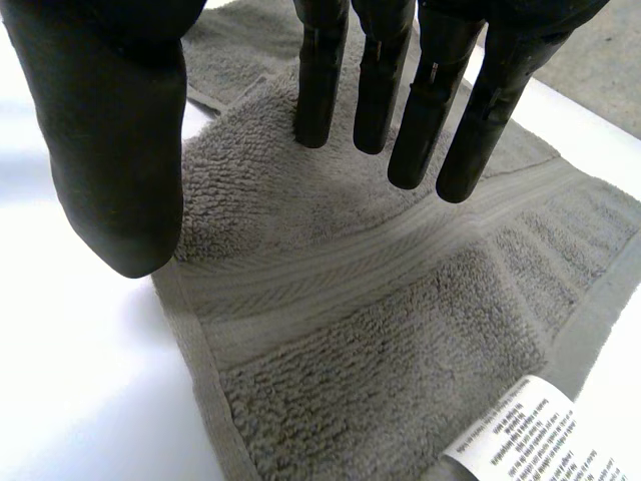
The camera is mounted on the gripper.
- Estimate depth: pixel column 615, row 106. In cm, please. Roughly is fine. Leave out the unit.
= 64
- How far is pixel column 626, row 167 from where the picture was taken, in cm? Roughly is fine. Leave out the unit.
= 54
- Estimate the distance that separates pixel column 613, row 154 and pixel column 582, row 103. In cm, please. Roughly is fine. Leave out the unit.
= 17
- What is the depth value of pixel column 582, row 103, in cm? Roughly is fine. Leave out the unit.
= 68
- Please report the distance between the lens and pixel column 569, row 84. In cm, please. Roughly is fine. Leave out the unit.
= 69
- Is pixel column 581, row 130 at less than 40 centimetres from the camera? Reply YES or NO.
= NO
